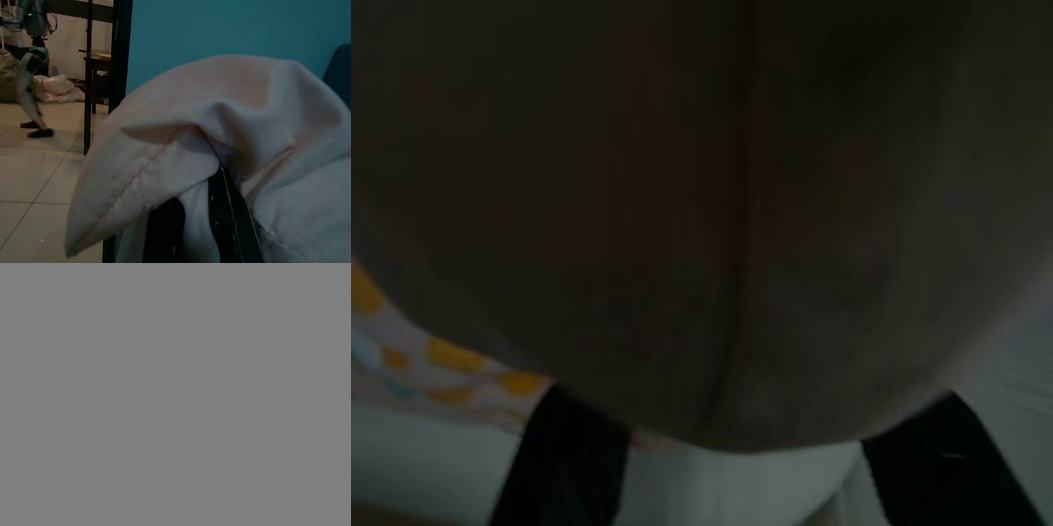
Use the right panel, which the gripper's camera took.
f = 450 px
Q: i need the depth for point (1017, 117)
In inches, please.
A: about 3.1 in
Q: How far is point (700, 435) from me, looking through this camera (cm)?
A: about 7.0 cm
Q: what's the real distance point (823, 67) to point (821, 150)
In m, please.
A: about 0.014 m
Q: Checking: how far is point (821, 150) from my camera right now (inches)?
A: about 3.0 in
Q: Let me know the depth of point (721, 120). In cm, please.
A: about 7.7 cm
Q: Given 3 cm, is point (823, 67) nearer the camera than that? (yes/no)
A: no
